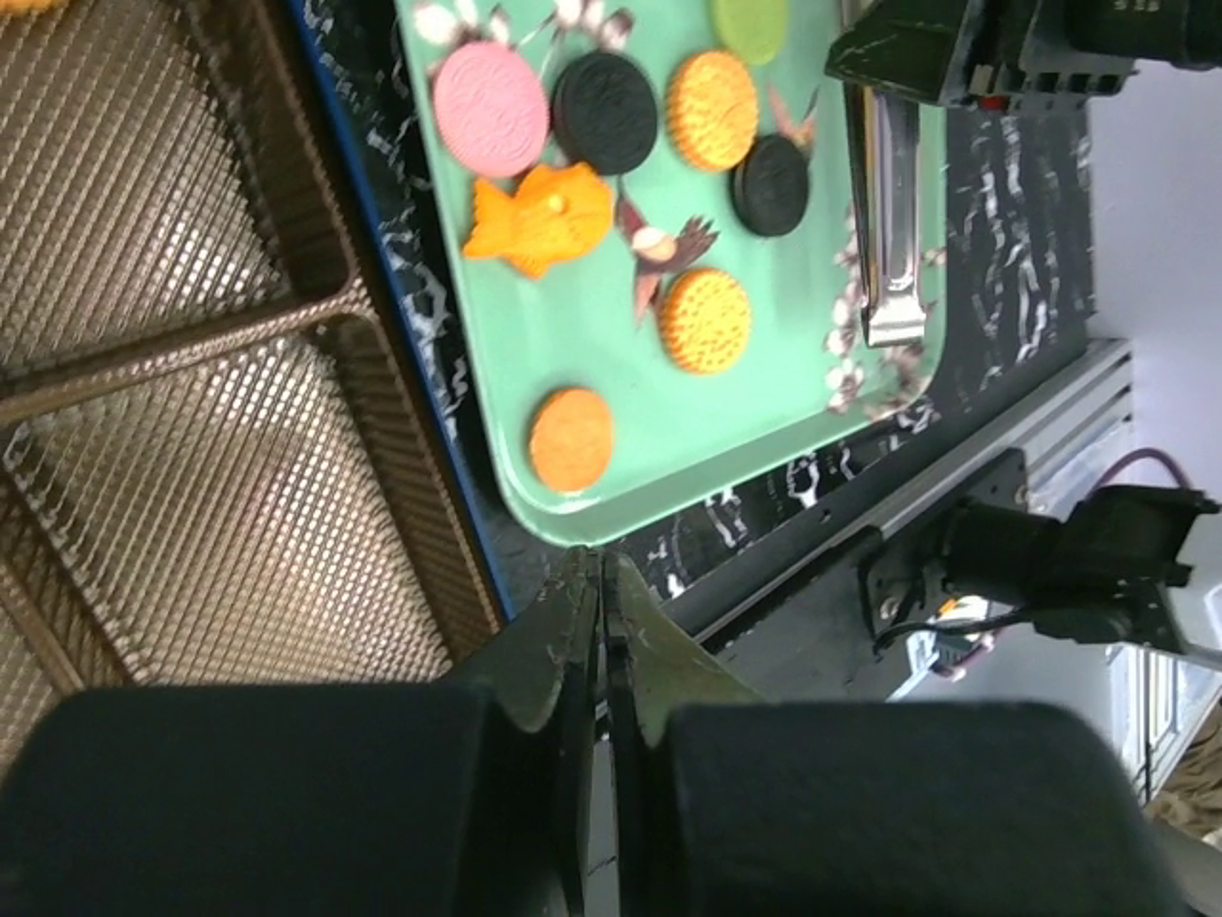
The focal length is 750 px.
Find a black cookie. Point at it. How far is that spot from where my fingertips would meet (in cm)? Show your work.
Where the fingertips would meet: pixel (604, 562), depth ~ 14.9 cm
Black cookie: pixel (604, 106), depth ~ 28.4 cm
Ahead = object depth - fingertip depth = 28.4 - 14.9 = 13.5 cm
Right of the fingertips ~ -0.2 cm
Down from the fingertips ~ -15.7 cm
Total distance = sqrt(ahead**2 + right**2 + down**2) = sqrt(13.5**2 + (-0.2)**2 + (-15.7)**2) = 20.7 cm
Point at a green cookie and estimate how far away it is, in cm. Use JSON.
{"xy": [760, 46], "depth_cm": 33.0}
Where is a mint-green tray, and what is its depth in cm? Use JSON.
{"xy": [694, 434], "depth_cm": 35.8}
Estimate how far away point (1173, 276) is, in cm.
61.4
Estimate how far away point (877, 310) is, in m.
0.371
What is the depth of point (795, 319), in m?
0.388
